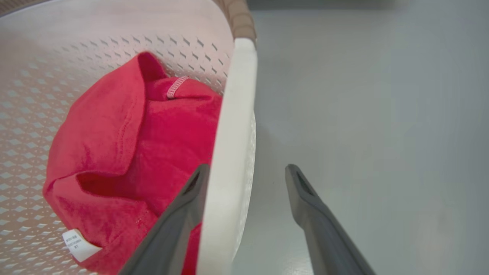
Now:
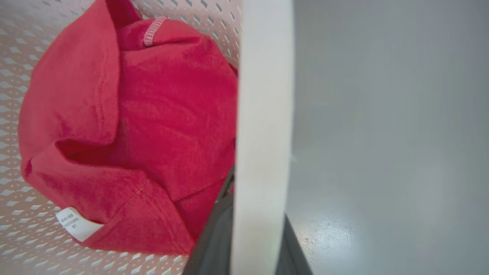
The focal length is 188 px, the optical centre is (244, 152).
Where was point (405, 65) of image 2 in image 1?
[353, 109]
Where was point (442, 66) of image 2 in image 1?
[386, 110]
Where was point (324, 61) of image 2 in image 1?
[284, 103]
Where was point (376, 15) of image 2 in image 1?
[328, 66]
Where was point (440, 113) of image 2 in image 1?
[385, 151]
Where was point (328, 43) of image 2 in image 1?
[287, 87]
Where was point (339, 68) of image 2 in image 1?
[297, 109]
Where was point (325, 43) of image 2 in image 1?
[285, 87]
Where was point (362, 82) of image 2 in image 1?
[317, 122]
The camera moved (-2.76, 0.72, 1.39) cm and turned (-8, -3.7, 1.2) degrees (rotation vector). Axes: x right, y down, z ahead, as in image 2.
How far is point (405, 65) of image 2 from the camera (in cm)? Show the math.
Match in image 1: (353, 109)
Lens distortion: too large to triangulate
Estimated depth ≈ 19.8 cm
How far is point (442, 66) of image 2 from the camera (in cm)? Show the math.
Match in image 1: (386, 110)
Lens distortion: too large to triangulate
Estimated depth ≈ 18.9 cm
